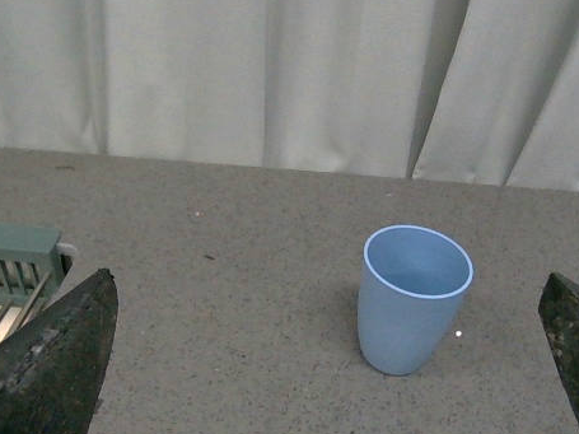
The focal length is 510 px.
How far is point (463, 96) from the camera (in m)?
0.592
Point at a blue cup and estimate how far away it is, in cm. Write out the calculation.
Location: (419, 273)
Opposite edges: (405, 375), (422, 228)
Span in the image = sqrt((422 - 405)^2 + (375 - 228)^2) = 148 px
Actual span ≈ 11.8 cm
Depth = focal length * actual span / span in the image = 510 * 11.8 / 148 = 40.7 cm
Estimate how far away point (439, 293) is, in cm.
40.2
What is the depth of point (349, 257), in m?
0.529
